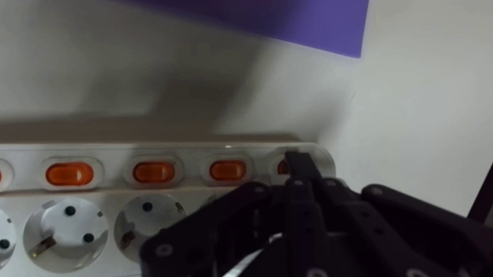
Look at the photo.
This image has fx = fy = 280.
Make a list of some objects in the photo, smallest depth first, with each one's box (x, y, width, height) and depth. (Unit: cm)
white power strip: [0, 143, 335, 134], 15.8 cm
purple sheet: [132, 0, 237, 57], 22.5 cm

